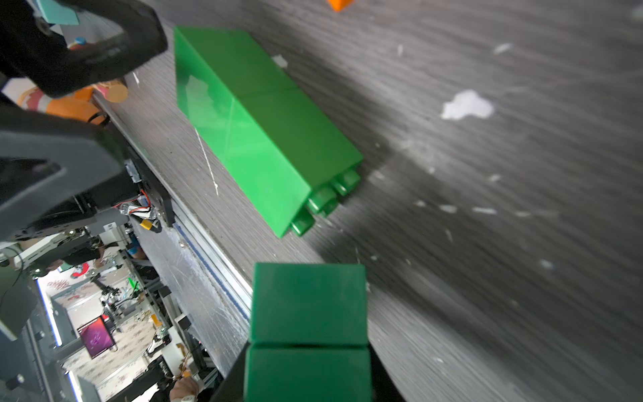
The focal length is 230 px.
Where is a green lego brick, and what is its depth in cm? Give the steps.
Pixel: (320, 374)
Endpoints: (245, 373), (370, 373)
Span in the image = 370 - 245 = 125 px
True span ≈ 3.3 cm
Distance = focal length · true span / span in the image = 230 · 3.3 / 125 = 6.1 cm
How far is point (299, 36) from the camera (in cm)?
8.5
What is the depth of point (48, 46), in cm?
10.5
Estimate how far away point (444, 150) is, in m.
0.067
